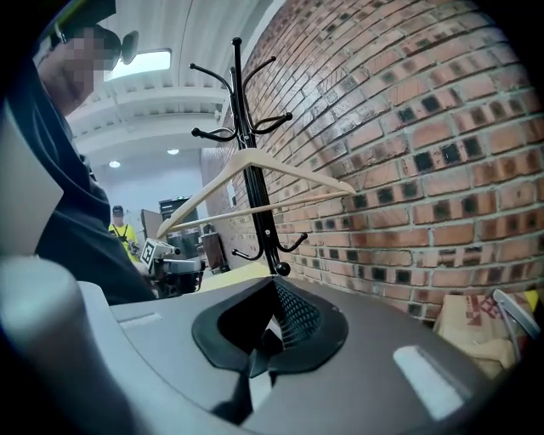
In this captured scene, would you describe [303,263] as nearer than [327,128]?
No

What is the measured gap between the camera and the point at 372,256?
1.095ft

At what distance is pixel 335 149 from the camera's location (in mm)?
376

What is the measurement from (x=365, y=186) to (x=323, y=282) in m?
0.442

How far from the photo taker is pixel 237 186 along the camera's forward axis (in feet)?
4.001

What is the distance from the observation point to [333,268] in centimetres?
47.1

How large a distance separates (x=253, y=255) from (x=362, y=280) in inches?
39.59

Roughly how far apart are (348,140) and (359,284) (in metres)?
0.484

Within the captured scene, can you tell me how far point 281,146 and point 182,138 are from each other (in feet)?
5.512

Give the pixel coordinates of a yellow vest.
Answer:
(124, 227)

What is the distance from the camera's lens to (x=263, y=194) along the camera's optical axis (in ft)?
0.971

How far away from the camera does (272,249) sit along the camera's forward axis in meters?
0.288

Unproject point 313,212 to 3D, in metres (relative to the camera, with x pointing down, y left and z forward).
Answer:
(-0.011, -0.162, 0.514)

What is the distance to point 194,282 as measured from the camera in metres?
0.252

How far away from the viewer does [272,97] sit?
55.4 centimetres

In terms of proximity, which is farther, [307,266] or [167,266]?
[307,266]

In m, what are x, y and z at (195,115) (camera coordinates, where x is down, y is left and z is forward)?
(-1.433, 1.128, 1.405)

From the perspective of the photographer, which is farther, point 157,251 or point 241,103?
point 241,103
